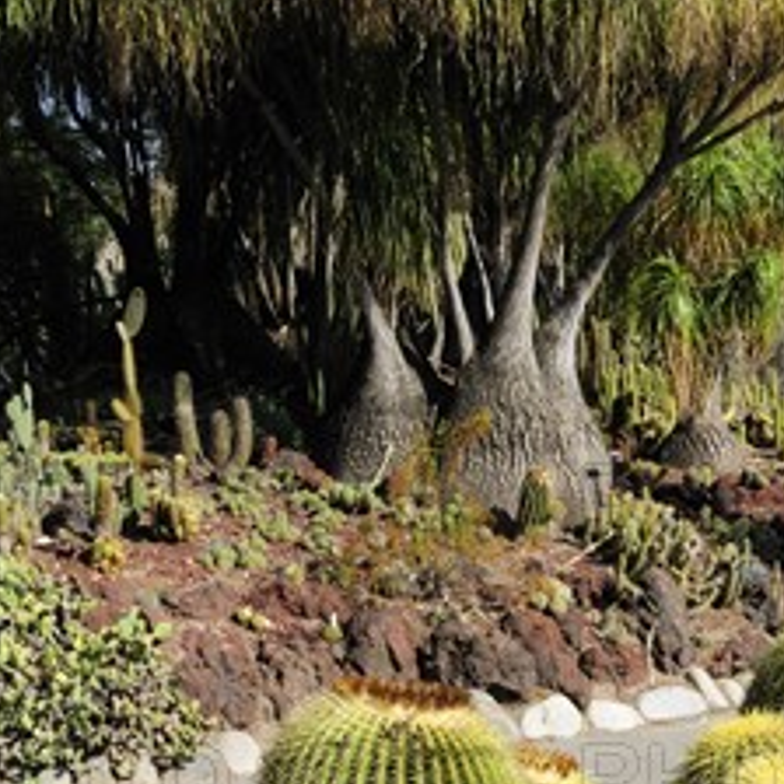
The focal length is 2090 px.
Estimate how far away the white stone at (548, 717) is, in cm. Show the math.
Edges: (520, 718), (584, 718)
Physical size ≈ 27.4 cm
Apparent size = 584 - 520 = 64 px
Depth = focal length × physical size / apparent size = 2090 × 27.4 / 64 = 894.8 cm
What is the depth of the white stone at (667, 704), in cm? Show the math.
Edges: (637, 708), (703, 699)
Physical size ≈ 30.2 cm
Apparent size = √((703 - 637)² + (708 - 699)²) = 67 px
Depth = focal length × physical size / apparent size = 2090 × 30.2 / 67 = 942.1 cm
